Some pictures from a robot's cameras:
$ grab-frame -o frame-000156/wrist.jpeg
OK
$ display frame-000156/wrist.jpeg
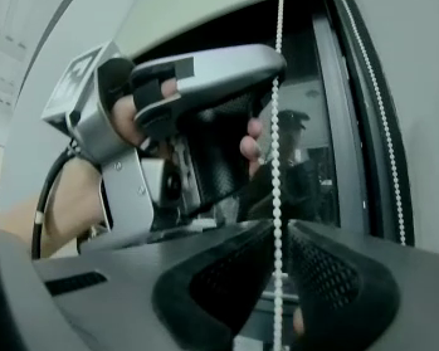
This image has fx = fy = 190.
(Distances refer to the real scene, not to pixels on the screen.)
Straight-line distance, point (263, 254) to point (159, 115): 105 mm.
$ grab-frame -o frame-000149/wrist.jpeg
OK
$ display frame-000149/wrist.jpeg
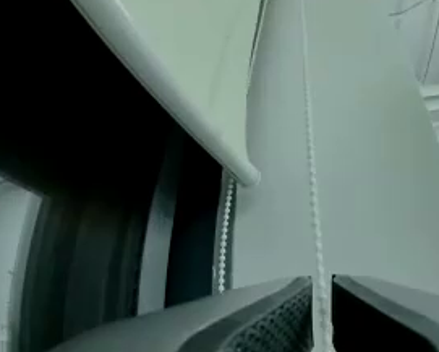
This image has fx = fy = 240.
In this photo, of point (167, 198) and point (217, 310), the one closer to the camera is point (217, 310).
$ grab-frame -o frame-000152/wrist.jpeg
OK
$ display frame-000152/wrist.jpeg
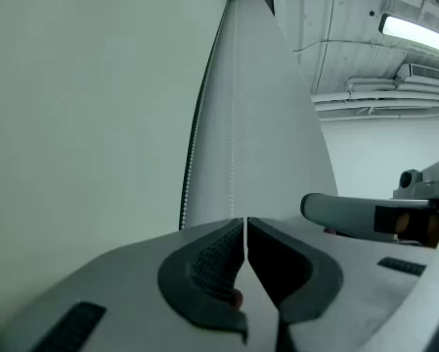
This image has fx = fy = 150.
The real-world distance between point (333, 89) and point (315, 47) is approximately 827 mm.
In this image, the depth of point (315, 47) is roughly 1024 mm.
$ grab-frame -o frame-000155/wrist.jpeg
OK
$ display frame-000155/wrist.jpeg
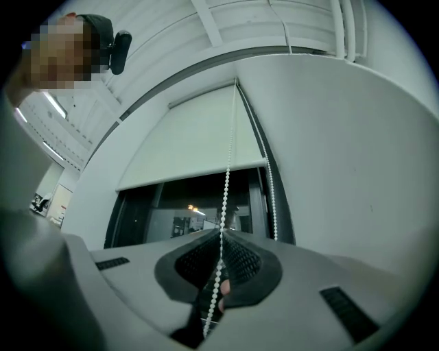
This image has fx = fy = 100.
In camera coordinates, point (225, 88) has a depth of 815 mm.
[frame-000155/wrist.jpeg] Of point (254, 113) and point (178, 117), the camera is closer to point (254, 113).
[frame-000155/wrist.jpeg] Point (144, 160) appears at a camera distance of 487 mm.
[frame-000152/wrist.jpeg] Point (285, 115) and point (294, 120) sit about 19 mm from each other.
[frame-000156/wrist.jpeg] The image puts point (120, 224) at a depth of 133 mm.
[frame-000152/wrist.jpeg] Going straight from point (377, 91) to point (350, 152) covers 935 mm.
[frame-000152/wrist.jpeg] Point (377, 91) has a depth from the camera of 1024 mm.
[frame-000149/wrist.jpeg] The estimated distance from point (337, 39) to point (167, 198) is 331 mm.
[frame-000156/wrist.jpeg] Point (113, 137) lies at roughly 122 mm from the camera.
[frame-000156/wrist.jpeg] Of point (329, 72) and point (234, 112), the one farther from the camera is point (329, 72).
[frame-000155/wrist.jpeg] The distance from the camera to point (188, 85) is 867 mm.
